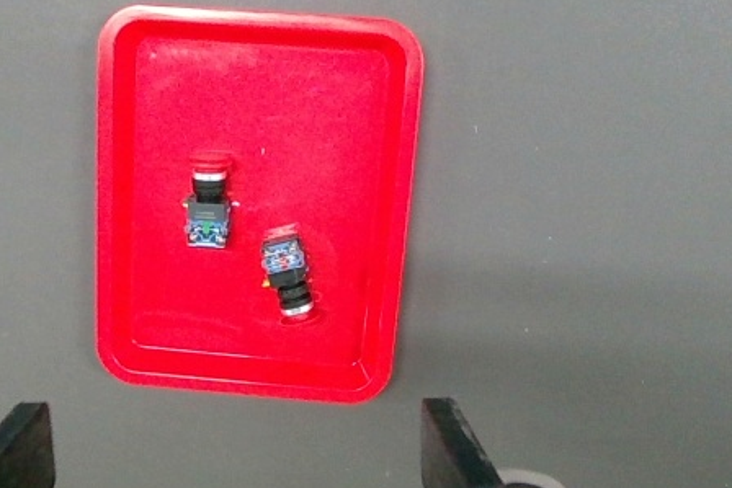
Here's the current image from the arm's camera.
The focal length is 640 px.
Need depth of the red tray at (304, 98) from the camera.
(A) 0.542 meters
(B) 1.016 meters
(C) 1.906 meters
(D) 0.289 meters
A
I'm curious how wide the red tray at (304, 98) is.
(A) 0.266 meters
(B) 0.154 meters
A
